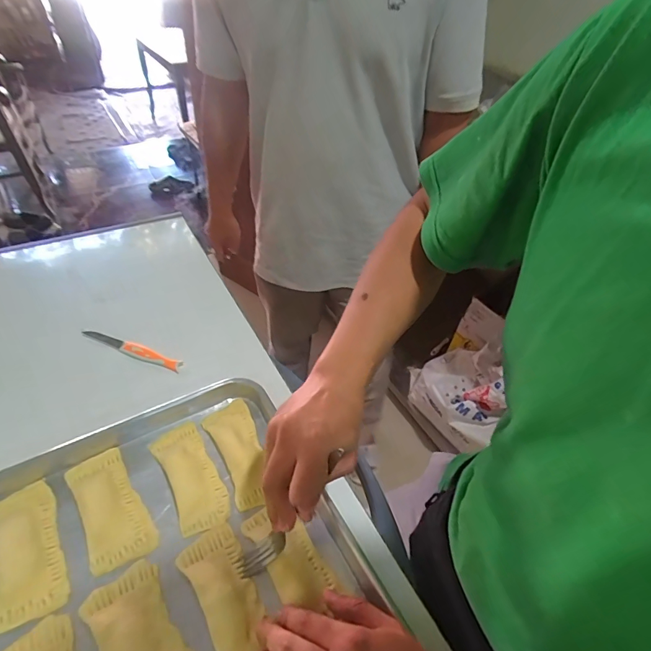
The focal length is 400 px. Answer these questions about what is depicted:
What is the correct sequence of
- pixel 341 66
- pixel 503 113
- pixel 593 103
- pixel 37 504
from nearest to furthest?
pixel 593 103, pixel 503 113, pixel 37 504, pixel 341 66

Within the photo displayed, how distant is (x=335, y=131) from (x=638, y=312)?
0.606m

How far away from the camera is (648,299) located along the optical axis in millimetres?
188

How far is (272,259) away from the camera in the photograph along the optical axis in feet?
2.918

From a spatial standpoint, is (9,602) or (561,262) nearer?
(561,262)

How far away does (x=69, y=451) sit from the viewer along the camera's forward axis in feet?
1.421

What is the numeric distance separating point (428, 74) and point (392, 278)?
440 millimetres

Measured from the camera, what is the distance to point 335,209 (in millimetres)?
805

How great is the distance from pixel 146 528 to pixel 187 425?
11.3 cm

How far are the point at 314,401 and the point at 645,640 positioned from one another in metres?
0.243

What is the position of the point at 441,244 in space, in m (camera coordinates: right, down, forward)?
(0.107, -0.075, 0.373)

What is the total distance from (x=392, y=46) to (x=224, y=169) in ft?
1.589

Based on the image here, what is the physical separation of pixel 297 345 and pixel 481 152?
0.964m

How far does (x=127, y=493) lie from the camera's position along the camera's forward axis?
42.1cm

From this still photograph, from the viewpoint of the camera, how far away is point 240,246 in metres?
1.131

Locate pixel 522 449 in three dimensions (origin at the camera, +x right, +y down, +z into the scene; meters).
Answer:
(0.140, 0.088, 0.288)

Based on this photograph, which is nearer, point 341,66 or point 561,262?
point 561,262

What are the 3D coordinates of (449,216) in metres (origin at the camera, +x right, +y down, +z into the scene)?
(0.112, -0.098, 0.363)

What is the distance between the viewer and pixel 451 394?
50.79 inches

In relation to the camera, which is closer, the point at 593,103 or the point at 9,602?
the point at 593,103

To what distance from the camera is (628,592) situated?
0.212 m

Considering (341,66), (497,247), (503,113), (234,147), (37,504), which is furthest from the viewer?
(234,147)

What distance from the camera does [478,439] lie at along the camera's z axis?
124.1cm
